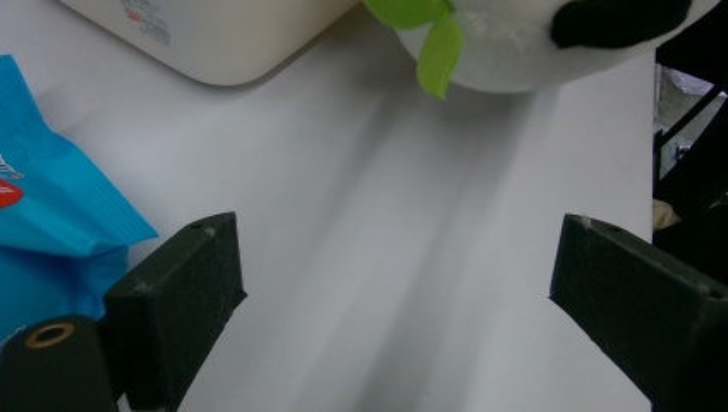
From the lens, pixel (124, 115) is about 0.19 meters away.
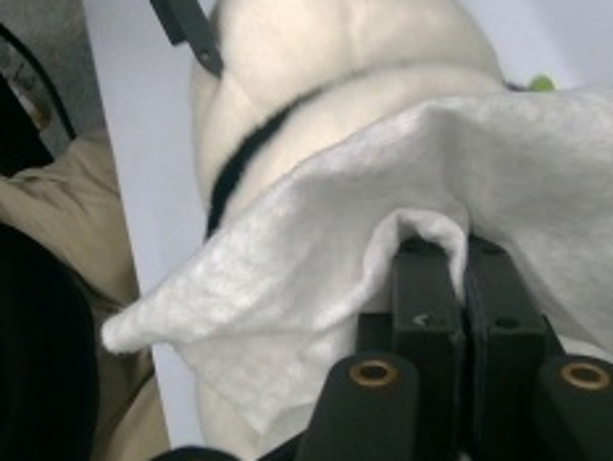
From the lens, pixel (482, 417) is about 0.07 meters away.
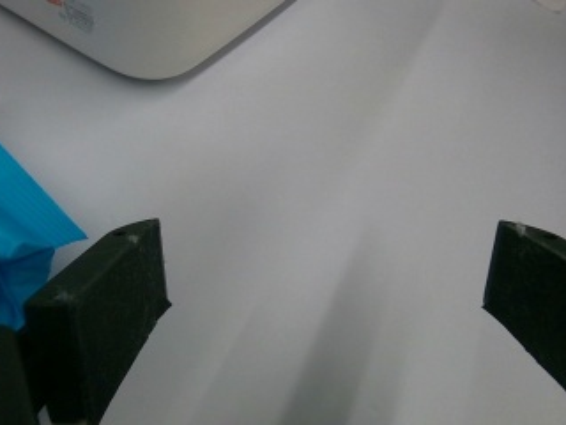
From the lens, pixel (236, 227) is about 0.16 meters away.
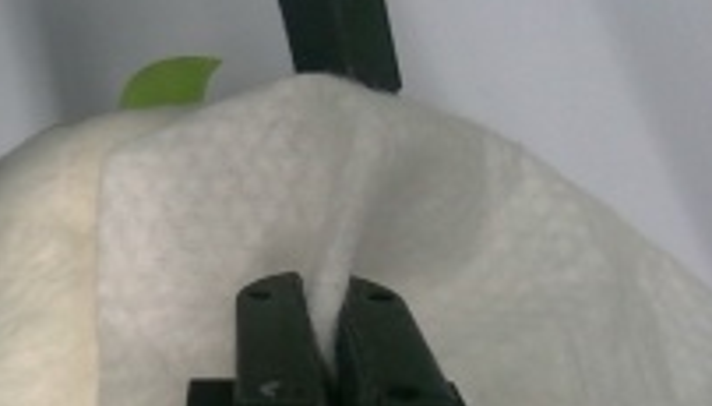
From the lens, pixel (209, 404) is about 0.08 meters away.
